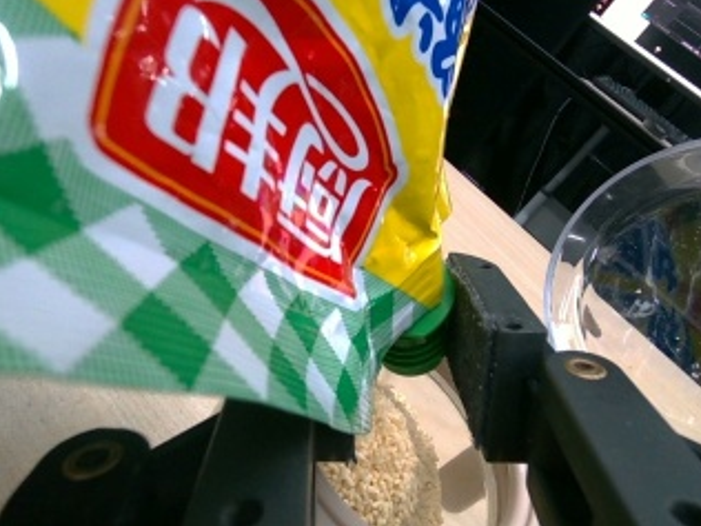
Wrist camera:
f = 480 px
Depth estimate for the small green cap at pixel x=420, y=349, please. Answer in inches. It's roughly 3.8 in from the lens.
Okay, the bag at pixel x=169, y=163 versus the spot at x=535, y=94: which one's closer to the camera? The bag at pixel x=169, y=163, I think.
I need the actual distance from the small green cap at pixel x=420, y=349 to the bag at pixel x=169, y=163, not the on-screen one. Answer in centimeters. roughly 6.7 cm
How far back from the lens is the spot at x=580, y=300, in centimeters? 13.7 cm.
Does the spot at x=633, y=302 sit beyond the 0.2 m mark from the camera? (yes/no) no
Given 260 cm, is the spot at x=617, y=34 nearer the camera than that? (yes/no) yes
